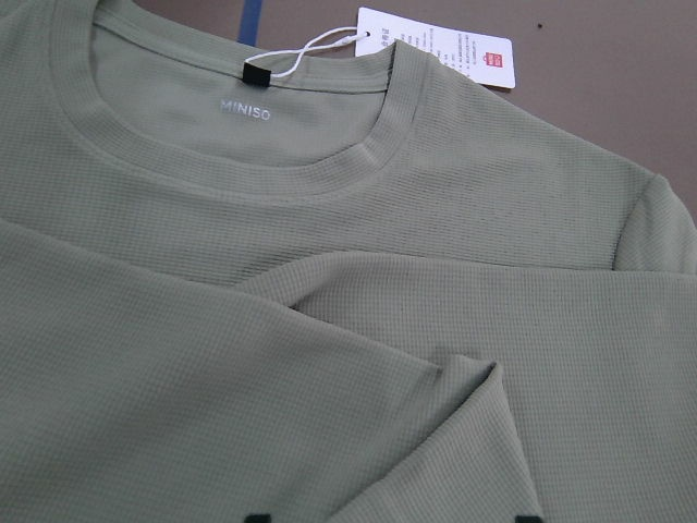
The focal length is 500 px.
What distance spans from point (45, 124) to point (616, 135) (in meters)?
0.320

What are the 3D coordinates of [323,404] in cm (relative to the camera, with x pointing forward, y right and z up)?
(21.6, -1.1, -6.2)

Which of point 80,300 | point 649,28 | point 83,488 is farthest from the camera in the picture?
point 649,28

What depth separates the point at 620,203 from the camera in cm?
29.2

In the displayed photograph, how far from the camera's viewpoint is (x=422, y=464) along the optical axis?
214 mm

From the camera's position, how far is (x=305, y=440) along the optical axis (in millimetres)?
209

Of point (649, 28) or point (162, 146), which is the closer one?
point (162, 146)

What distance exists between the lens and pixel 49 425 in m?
0.192

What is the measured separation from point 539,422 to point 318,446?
10.4cm

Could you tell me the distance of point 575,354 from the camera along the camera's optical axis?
251 millimetres

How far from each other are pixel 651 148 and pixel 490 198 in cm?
12.5

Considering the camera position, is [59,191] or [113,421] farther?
[59,191]

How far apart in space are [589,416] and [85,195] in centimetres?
25.7

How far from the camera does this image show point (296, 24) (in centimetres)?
29.4

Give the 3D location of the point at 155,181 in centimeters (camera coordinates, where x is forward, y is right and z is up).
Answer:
(23.8, -9.2, 3.7)

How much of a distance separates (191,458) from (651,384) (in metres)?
0.222

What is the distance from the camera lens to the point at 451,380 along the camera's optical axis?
0.227 meters

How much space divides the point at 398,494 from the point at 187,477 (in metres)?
0.085

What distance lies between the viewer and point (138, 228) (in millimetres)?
230

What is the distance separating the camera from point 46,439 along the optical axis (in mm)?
190

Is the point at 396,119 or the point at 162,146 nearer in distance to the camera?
the point at 162,146

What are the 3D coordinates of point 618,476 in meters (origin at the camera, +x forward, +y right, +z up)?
(0.231, 0.123, -0.100)

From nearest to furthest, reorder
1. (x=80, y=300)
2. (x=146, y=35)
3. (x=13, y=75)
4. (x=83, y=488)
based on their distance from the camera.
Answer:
(x=83, y=488) < (x=80, y=300) < (x=13, y=75) < (x=146, y=35)
